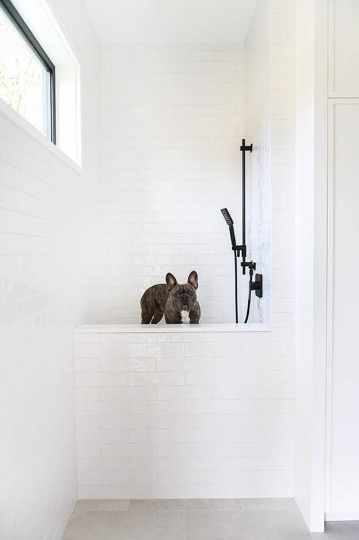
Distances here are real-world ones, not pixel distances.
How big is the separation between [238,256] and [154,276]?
664mm

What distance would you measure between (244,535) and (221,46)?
3141 mm

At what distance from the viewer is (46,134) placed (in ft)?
7.16

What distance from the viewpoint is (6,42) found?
5.63 feet

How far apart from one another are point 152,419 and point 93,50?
7.99 feet

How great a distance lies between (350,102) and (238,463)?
1883mm

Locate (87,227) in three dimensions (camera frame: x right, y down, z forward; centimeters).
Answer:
(-59, -27, 256)

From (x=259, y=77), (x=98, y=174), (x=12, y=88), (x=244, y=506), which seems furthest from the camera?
(x=98, y=174)

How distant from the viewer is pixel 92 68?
271 centimetres

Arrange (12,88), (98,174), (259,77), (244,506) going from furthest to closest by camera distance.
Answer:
(98,174) → (259,77) → (244,506) → (12,88)

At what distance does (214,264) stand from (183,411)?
1.29 meters

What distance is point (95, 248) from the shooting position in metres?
2.80

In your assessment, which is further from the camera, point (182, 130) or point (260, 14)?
point (182, 130)

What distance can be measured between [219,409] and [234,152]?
1895 mm

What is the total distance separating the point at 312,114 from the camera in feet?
6.04

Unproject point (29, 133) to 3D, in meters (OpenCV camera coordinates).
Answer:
(-0.56, -0.51, 1.49)

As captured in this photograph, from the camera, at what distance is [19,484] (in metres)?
1.38

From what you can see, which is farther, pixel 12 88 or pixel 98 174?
pixel 98 174

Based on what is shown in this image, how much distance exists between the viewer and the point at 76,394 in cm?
210

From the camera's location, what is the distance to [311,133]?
186 cm

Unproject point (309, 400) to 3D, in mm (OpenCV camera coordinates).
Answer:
(619, 626, 1905)

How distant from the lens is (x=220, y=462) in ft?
6.95

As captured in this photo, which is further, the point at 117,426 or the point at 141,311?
the point at 141,311
